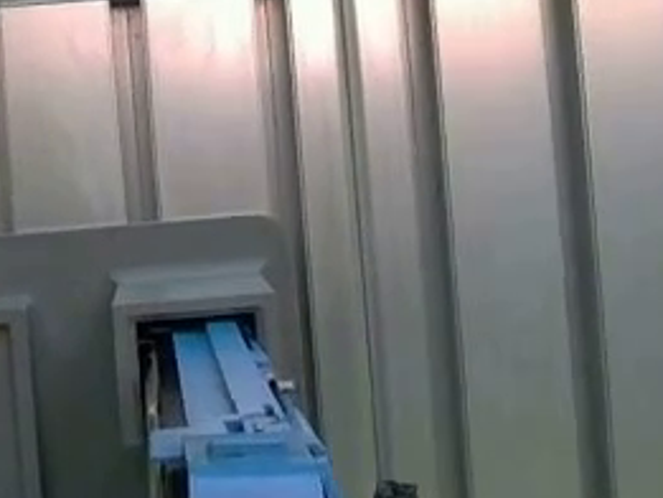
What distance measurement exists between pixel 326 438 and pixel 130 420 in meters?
0.067

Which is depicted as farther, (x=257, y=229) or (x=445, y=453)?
(x=445, y=453)

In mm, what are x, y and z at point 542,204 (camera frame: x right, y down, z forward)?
(57, -13, 291)

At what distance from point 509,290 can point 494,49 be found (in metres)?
0.067

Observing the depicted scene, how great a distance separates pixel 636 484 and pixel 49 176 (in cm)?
18.3

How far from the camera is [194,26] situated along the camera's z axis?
0.884 ft

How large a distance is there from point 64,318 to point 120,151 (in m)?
0.047

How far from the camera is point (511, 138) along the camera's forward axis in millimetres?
288

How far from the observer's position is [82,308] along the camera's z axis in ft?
0.865

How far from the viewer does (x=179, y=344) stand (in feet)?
0.741

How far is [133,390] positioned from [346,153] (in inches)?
3.54

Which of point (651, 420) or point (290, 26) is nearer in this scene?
point (290, 26)

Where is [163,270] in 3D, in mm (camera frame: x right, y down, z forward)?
(-45, 6, 266)

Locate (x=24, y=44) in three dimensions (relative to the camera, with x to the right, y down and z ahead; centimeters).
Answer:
(-8.3, -5.5, 26.2)

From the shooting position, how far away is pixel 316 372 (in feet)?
0.932

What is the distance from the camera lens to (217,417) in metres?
0.166

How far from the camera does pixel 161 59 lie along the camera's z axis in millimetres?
269

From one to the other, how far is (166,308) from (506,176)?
108 millimetres

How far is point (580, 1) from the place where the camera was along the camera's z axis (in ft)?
0.941

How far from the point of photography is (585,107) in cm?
29.0
